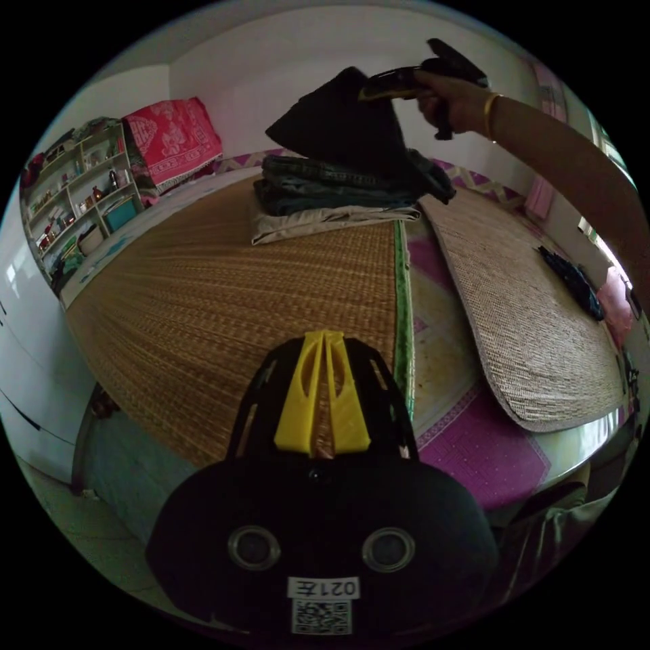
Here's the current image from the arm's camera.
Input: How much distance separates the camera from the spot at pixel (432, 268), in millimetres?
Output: about 362 millimetres
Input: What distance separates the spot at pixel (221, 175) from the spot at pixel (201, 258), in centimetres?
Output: about 214.0 centimetres
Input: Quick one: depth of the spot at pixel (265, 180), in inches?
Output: about 16.2 inches
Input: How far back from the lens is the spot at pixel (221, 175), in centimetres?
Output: about 149.8 centimetres
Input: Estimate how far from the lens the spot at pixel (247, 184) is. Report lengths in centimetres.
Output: about 85.9 centimetres
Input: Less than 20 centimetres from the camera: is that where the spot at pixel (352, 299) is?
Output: no
